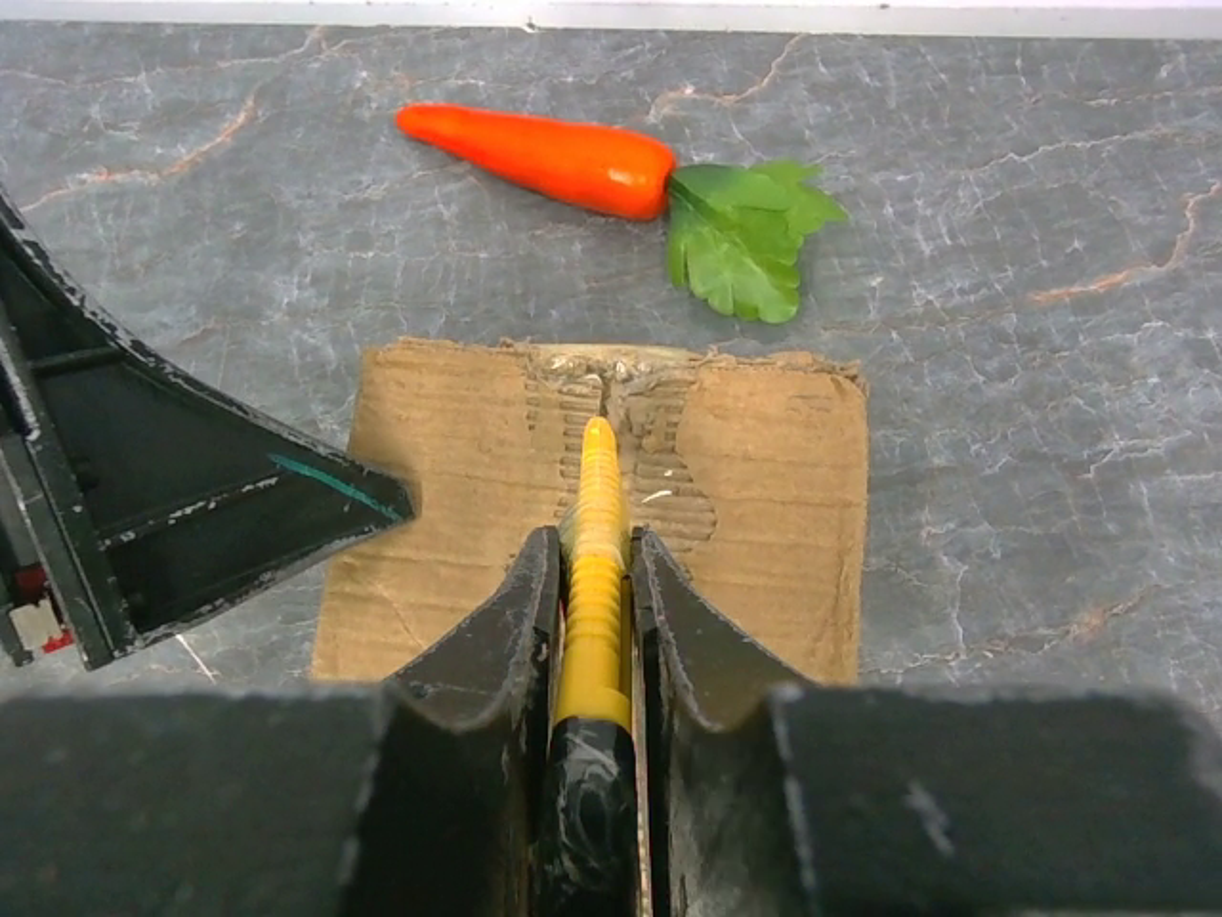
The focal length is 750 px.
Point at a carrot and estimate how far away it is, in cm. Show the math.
Position in the image: (596, 167)
Endpoints: (526, 186), (542, 117)
Apparent size = √((542 - 526)² + (186 - 117)²) = 71 px
True size ≈ 3.8 cm
Distance = focal length × true size / apparent size = 750 × 3.8 / 71 = 40.1 cm
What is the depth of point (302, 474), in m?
0.194
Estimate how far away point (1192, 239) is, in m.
0.395
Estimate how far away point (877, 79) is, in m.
0.434
